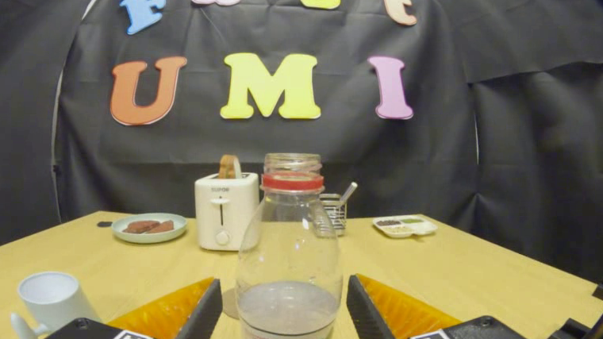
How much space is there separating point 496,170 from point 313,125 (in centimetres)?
76.9

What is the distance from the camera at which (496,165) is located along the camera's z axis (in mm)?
838

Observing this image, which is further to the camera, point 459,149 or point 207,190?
point 459,149

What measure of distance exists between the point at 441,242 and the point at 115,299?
2.029 feet

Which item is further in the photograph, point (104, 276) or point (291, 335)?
point (104, 276)

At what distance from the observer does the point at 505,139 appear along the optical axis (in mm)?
795

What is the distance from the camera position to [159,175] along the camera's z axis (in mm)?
763

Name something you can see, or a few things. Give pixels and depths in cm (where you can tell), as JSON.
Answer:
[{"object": "small white tray", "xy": [404, 225], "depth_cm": 60.0}, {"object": "clear bottle", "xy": [288, 283]}, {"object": "wire basket", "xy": [335, 209]}, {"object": "coaster", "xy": [229, 302]}, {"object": "white cup", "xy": [48, 299]}, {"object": "white toaster", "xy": [224, 209], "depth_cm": 44.6}]

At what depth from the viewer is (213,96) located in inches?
31.61

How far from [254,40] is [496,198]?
1.170 metres

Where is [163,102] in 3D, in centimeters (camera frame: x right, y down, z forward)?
(-47.1, -27.0, 78.0)

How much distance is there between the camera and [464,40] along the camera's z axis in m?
0.901

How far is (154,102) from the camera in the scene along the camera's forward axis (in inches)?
30.57

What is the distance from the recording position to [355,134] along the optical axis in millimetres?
843

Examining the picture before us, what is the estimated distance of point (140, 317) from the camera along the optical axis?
82mm

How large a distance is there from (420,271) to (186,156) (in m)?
0.737

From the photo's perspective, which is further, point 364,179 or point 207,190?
point 364,179

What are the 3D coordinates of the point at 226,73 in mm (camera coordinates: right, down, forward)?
(-252, -383, 816)
